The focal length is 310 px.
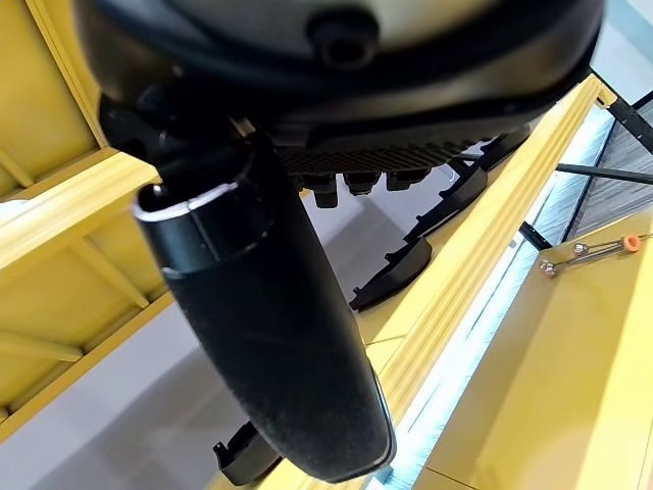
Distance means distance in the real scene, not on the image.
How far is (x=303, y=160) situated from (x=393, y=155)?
2.1cm

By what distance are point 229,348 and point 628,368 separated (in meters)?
0.719

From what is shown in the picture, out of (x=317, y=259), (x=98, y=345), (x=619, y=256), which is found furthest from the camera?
(x=619, y=256)

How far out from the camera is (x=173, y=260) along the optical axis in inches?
2.22

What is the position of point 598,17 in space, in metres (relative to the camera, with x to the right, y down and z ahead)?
(0.039, -0.033, 0.043)

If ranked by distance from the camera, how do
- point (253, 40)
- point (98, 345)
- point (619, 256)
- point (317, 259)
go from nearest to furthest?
point (253, 40), point (317, 259), point (98, 345), point (619, 256)

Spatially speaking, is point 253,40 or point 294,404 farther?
point 294,404

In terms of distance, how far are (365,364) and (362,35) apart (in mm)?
71

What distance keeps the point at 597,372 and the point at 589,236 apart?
0.485m

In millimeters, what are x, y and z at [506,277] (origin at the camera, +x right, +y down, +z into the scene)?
(617, 78, 1055)

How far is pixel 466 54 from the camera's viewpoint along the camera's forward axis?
4.4 centimetres

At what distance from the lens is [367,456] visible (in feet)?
0.283

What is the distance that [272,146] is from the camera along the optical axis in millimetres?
60

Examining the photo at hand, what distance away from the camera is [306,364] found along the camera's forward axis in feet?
0.221

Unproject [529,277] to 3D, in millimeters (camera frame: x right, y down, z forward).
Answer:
(628, 71, 956)

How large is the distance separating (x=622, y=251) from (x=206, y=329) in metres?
1.001

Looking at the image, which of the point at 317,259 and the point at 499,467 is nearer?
the point at 317,259

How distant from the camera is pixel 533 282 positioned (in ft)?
3.029

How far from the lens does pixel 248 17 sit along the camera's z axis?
0.040m

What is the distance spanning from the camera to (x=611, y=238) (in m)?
0.798

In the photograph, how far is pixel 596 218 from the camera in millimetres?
1216

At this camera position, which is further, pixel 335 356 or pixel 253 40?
pixel 335 356

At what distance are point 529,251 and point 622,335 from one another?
54.9cm
